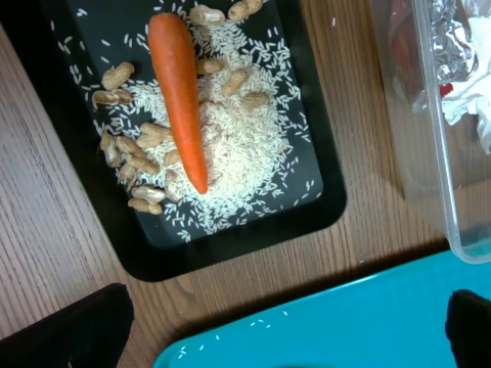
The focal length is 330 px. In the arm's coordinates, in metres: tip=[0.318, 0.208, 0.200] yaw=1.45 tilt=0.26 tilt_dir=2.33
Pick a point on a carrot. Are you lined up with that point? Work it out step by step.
Carrot: at (170, 39)
Where the gripper would land: (251, 165)
Error right in the image ~ -0.055 m
Error up in the image ~ 0.095 m
Image right, in the arm's axes = (cos(yaw), sin(yaw)) = (cos(1.45), sin(1.45)) = (0.121, 0.993)
Image up, in the arm's axes = (-sin(yaw), cos(yaw)) = (-0.993, 0.121)
Move = error right * image right + error up * image up = -0.055 * (0.121, 0.993) + 0.095 * (-0.993, 0.121) = (-0.101, -0.043) m
New position = tip + move = (0.318, 0.208) + (-0.101, -0.043) = (0.217, 0.165) m
Distance to move = sqrt((-0.101)**2 + (-0.043)**2) = 0.110 m
Lined up (within 0.02 m)? 0.110 >= 0.02, so no
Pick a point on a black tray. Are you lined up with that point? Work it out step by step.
Black tray: at (157, 259)
Where the gripper would land: (251, 165)
Error right in the image ~ -0.084 m
Error up in the image ~ -0.081 m
Image right, in the arm's axes = (cos(yaw), sin(yaw)) = (cos(1.45), sin(1.45)) = (0.121, 0.993)
Image up, in the arm's axes = (-sin(yaw), cos(yaw)) = (-0.993, 0.121)
Move = error right * image right + error up * image up = -0.084 * (0.121, 0.993) + (-0.081) * (-0.993, 0.121) = (0.070, -0.093) m
New position = tip + move = (0.318, 0.208) + (0.070, -0.093) = (0.388, 0.115) m
Distance to move = sqrt(0.070**2 + (-0.093)**2) = 0.116 m
Lined up (within 0.02 m)? 0.116 >= 0.02, so no
